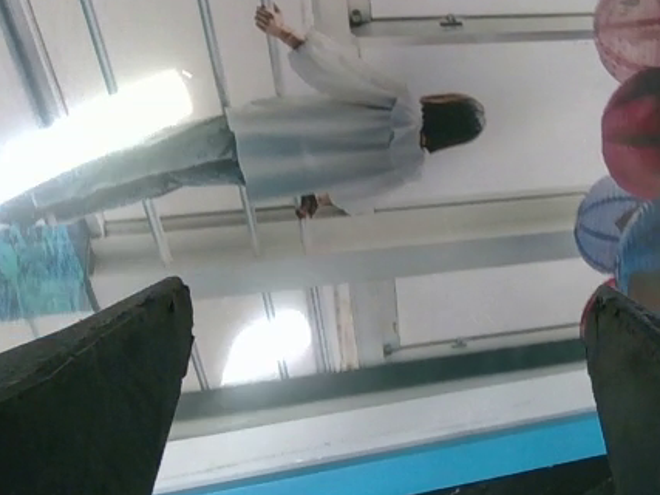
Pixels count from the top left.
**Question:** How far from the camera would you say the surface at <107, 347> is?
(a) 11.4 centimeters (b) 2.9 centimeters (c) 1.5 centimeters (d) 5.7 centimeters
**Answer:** (a) 11.4 centimeters

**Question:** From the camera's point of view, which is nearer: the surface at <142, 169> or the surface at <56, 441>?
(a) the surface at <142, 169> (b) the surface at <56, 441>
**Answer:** (b) the surface at <56, 441>

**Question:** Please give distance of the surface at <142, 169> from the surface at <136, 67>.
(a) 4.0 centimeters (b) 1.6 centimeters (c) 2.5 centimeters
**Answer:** (a) 4.0 centimeters

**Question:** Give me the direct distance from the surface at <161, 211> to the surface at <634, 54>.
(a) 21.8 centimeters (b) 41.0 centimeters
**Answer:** (a) 21.8 centimeters

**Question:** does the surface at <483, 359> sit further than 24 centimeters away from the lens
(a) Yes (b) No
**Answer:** (a) Yes

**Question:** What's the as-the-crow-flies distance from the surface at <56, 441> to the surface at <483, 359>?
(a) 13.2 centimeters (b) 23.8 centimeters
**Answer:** (b) 23.8 centimeters

